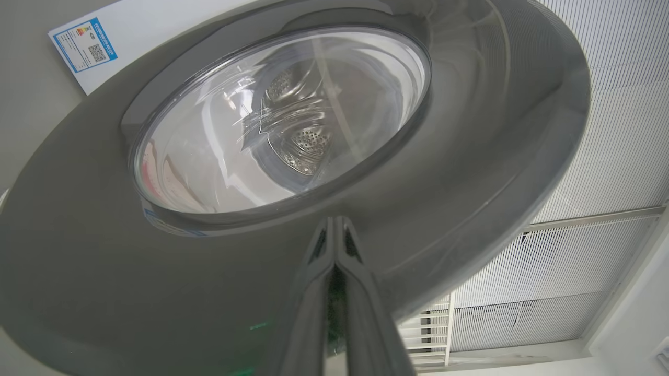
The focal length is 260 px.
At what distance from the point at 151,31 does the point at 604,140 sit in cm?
177.8

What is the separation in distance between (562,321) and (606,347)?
0.37m

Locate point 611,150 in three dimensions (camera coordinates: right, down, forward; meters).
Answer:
(1.362, -0.151, 1.197)

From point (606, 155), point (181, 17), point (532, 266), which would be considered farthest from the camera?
point (532, 266)

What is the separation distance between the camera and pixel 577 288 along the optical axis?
1.66 metres

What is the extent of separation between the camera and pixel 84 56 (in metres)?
0.41

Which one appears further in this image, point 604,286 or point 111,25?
point 604,286

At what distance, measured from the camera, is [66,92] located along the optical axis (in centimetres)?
42.6

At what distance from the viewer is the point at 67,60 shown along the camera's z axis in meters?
0.41

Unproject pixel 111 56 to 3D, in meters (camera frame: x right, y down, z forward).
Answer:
(-0.370, -0.207, 0.404)

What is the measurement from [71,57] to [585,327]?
306.5cm

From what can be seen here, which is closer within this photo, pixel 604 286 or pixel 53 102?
pixel 53 102

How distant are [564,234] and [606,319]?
914 millimetres

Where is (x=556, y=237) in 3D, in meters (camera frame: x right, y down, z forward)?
(1.310, 0.336, 1.471)

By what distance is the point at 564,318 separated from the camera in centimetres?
180.8

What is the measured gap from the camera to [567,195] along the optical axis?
1.33m

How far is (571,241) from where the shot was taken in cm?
147.7

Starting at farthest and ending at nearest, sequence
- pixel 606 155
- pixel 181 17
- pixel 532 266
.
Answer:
pixel 532 266, pixel 606 155, pixel 181 17

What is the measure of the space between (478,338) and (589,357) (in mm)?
807

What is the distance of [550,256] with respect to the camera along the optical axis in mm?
1541

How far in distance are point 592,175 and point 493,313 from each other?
3.752 feet

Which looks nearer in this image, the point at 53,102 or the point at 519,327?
the point at 53,102

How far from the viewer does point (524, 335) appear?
1.92 m
